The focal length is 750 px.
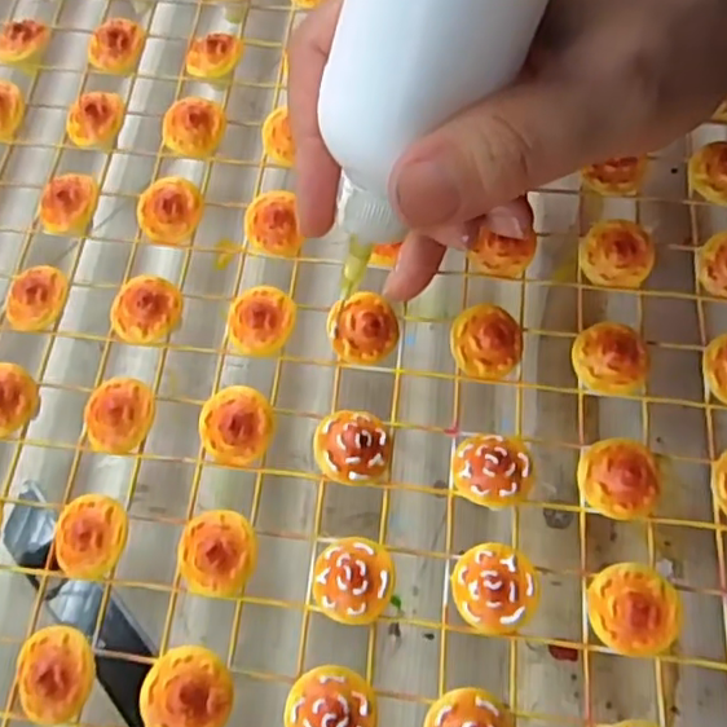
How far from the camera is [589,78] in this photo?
0.487ft

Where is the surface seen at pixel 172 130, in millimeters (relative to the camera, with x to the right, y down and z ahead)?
(-59, -73, 233)

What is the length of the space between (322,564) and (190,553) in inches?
1.25

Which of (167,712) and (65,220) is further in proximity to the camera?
(65,220)

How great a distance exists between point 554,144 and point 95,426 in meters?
0.132

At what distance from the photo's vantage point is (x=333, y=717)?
0.160m

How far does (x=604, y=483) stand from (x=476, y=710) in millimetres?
60

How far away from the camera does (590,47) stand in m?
0.154

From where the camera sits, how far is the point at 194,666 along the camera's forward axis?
0.168 metres

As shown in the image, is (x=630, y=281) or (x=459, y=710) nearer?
(x=459, y=710)

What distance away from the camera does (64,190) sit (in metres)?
0.221

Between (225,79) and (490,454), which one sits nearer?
(490,454)

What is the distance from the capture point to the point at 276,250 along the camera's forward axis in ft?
0.717

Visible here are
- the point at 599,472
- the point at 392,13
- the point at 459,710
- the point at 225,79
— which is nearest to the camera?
the point at 392,13

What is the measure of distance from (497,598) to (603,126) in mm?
104

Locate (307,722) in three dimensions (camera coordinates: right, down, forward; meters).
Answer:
(-0.012, 0.077, 0.163)

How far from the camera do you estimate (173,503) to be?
0.849ft

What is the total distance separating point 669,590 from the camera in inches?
6.80

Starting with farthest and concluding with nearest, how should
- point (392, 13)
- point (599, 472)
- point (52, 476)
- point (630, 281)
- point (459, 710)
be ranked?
point (52, 476)
point (630, 281)
point (599, 472)
point (459, 710)
point (392, 13)

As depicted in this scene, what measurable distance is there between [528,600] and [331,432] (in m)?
0.061

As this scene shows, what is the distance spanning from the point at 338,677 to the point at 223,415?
0.224ft

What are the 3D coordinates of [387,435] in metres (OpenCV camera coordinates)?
(0.006, 0.018, 0.193)

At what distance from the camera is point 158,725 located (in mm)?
166
